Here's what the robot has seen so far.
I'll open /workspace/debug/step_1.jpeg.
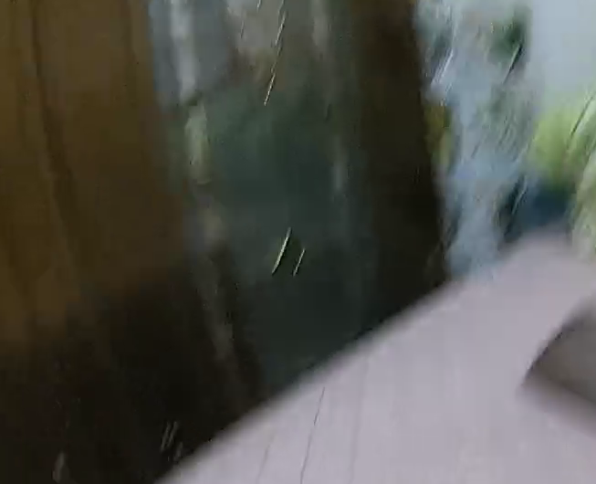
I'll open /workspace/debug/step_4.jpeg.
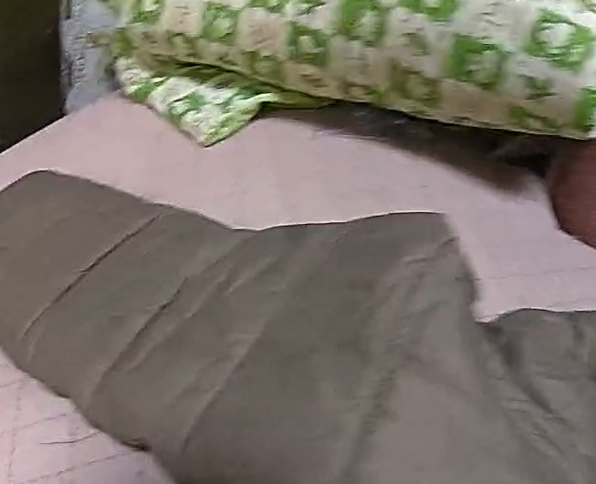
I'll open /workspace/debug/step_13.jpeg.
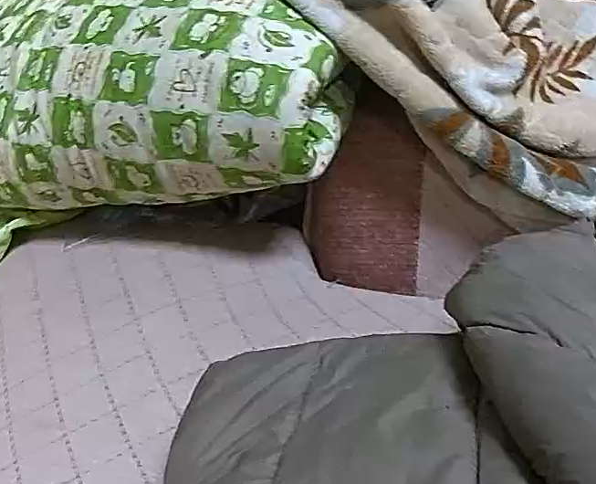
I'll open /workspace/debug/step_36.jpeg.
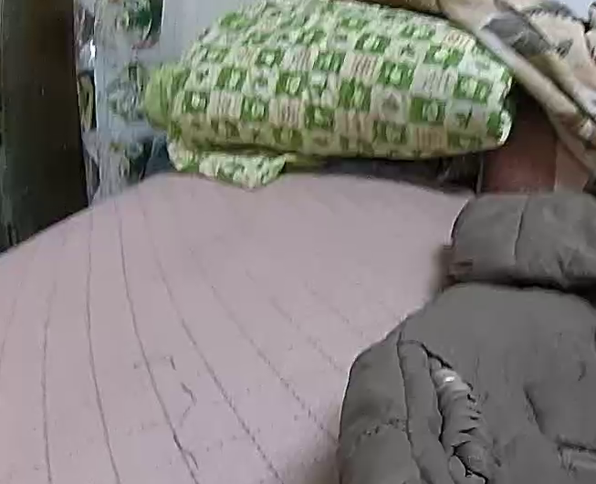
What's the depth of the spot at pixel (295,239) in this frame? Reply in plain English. Approximately 56.7cm.
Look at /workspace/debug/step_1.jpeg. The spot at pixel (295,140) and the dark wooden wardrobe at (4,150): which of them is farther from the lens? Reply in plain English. The spot at pixel (295,140), it's more distant.
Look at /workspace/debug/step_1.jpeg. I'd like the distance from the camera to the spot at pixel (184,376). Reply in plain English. 78.9cm from the camera.
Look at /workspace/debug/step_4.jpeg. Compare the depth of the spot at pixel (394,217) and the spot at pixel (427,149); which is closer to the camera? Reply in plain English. Going with the spot at pixel (394,217).
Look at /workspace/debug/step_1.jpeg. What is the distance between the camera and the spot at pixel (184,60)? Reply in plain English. Somewhere near 71.6cm.
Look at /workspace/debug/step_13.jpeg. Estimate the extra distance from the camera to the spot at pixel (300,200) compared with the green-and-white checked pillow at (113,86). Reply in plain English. By about 14.3cm.
